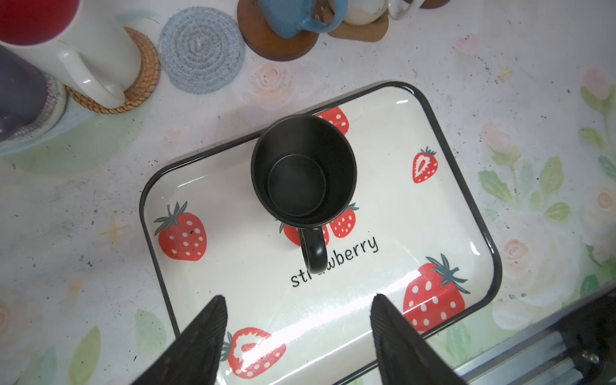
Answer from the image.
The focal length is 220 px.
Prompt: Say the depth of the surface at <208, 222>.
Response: Approximately 24.4 centimetres.

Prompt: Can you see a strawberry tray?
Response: Yes

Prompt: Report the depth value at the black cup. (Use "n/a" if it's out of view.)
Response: About 25.3 centimetres.

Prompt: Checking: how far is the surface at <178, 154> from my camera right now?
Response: The camera is 25.6 centimetres from the surface at <178, 154>.

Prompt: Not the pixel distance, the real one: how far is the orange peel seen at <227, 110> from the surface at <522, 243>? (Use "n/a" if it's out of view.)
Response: n/a

